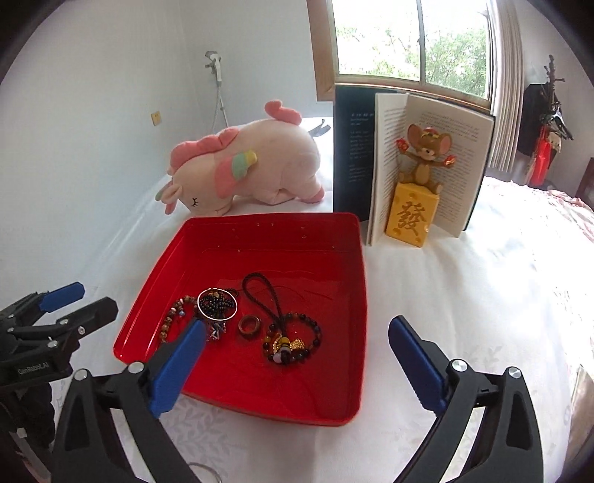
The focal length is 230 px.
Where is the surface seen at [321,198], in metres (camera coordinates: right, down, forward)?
(0.045, -0.102, 0.413)

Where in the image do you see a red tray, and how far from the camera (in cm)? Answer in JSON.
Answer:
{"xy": [260, 405], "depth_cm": 18.8}

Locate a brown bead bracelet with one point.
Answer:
(165,327)

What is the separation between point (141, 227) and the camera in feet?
1.472

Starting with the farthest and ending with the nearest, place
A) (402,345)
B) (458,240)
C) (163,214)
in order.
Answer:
(163,214) > (458,240) > (402,345)

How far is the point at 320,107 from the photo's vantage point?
1437 mm

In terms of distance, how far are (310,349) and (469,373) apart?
0.604 feet

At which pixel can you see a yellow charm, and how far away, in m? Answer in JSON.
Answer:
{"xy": [293, 344], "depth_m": 0.224}

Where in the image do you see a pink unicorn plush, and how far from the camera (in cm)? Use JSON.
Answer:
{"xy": [245, 171], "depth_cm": 32.7}

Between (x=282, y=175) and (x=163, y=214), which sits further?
(x=163, y=214)

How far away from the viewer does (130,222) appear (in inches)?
18.93

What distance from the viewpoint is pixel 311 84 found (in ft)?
4.309

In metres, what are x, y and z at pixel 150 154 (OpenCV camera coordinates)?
(-0.914, -0.617, 1.112)

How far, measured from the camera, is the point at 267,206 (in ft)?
1.382

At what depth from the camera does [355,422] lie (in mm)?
163

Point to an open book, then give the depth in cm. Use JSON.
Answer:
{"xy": [467, 148], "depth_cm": 22.1}

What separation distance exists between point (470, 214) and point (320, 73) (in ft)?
5.047

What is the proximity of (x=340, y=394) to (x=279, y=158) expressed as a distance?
33.6cm

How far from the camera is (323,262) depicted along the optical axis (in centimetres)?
30.8

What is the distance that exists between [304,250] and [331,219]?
68 mm

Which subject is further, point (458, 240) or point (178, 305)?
point (458, 240)

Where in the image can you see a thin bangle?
(217,304)

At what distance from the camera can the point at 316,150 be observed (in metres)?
0.362
